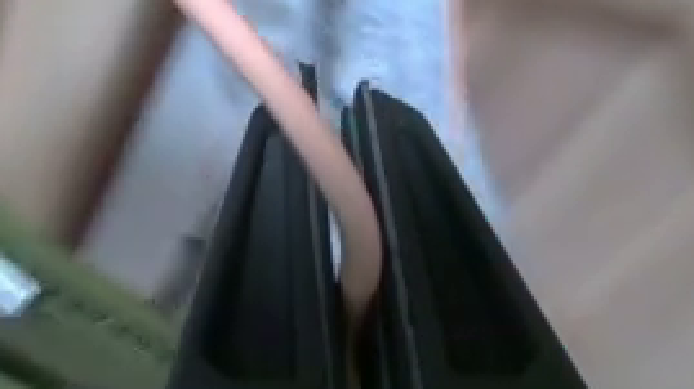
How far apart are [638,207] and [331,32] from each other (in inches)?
13.08

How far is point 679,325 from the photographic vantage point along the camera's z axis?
0.665 metres

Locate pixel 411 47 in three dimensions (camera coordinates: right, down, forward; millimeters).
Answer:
(29, -67, 381)

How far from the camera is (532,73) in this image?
59.1cm

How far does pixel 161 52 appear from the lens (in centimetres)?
67.6

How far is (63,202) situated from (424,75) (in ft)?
1.700

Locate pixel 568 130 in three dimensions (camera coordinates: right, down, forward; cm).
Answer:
(15.8, -4.6, 61.0)

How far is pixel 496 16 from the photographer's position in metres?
0.578

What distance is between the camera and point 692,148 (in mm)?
600

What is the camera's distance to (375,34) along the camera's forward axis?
39.1 cm

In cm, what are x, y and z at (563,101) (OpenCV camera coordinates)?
(15.1, -6.5, 59.5)

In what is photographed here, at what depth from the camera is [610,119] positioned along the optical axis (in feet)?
1.936

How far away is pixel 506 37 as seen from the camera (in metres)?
0.582

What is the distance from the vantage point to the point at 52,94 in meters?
0.701
